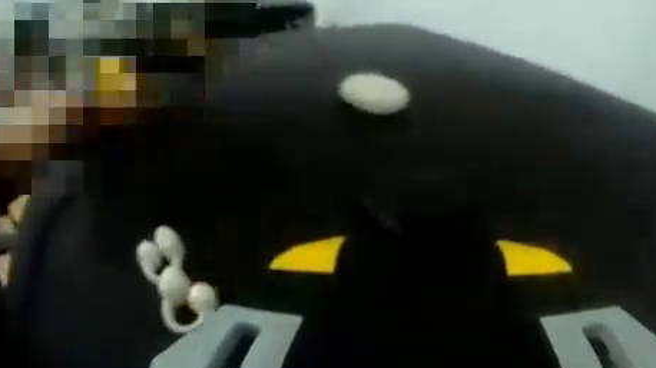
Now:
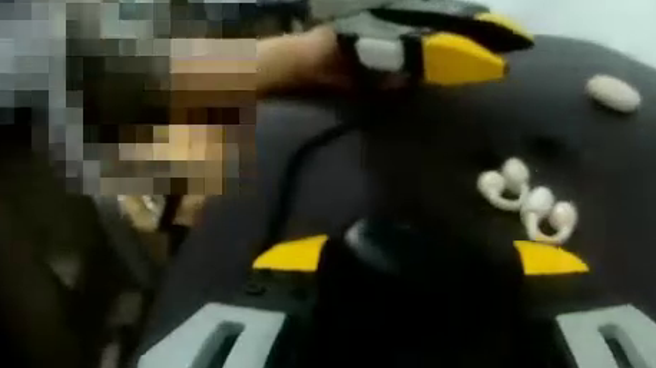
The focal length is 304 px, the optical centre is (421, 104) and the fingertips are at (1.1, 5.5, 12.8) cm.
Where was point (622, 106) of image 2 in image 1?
[379, 109]
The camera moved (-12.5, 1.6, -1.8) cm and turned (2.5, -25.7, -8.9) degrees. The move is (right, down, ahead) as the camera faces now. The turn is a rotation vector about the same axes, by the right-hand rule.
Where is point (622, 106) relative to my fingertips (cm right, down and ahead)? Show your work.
In image 1: (379, 109)
Lens distortion: too large to triangulate
Estimated depth ≈ 26.0 cm
Right of the camera ≈ 20.3 cm
Down from the camera ≈ 0.2 cm
From the fingertips = (right, down, depth) − fingertips = (20.3, 0.2, 26.0) − (1.1, 5.5, 12.8) = (19.2, -5.3, 13.2) cm
Between the fingers? no
